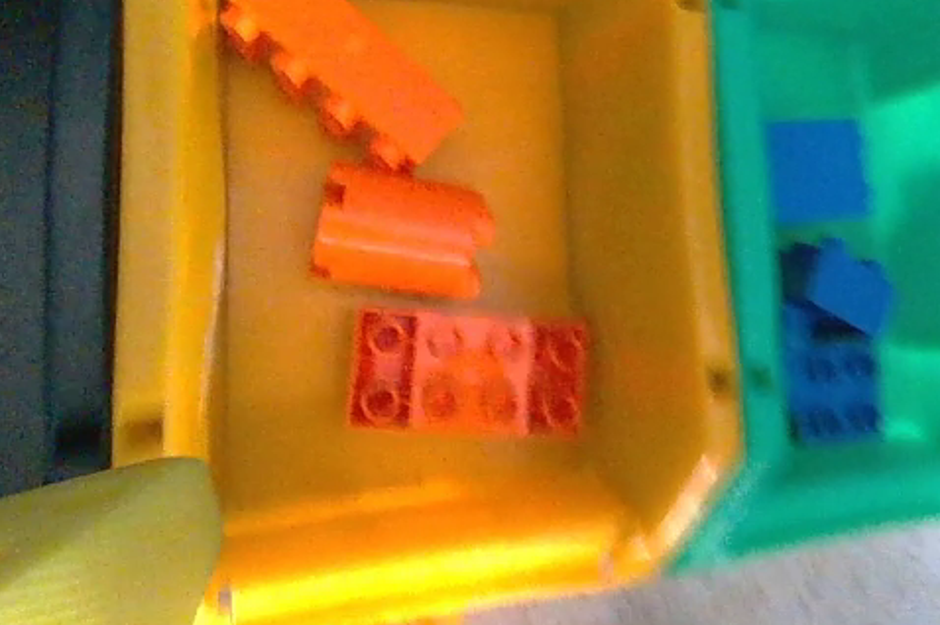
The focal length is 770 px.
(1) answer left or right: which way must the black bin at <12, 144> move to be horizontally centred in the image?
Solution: right
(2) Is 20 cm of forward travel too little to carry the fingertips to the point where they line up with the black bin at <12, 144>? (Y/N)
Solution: N
